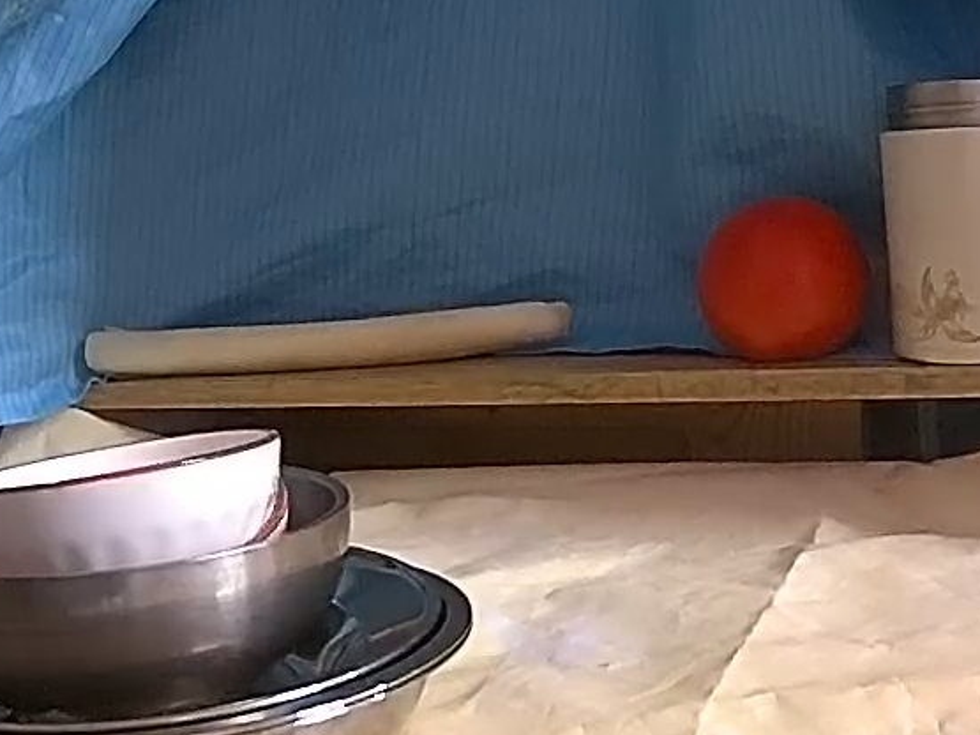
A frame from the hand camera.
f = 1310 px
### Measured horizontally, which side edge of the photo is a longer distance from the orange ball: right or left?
left

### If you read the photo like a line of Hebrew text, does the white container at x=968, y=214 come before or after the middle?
before

